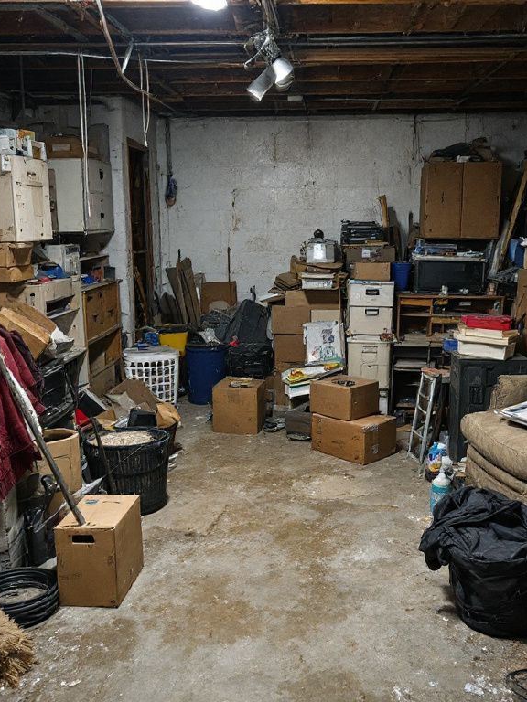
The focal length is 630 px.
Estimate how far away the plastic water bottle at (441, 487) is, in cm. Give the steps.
Edge pixels: (452, 462), (430, 512)
Physical span ≈ 30.3 cm
Apparent span = √((452 - 430)² + (512 - 462)²) = 55 px
Distance = focal length · physical span / apparent span = 630 · 30.3 / 55 = 347.1 cm
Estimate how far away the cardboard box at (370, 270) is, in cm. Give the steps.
Edge pixels: (350, 271), (391, 271)
Physical span ≈ 33.2 cm
Apparent span = 391 - 350 = 41 px
Distance = focal length · physical span / apparent span = 630 · 33.2 / 41 = 510.1 cm
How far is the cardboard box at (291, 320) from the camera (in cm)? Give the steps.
Edge pixels: (270, 319), (311, 319)
Physical span ≈ 35.8 cm
Apparent span = 311 - 270 = 41 px
Distance = focal length · physical span / apparent span = 630 · 35.8 / 41 = 550.1 cm
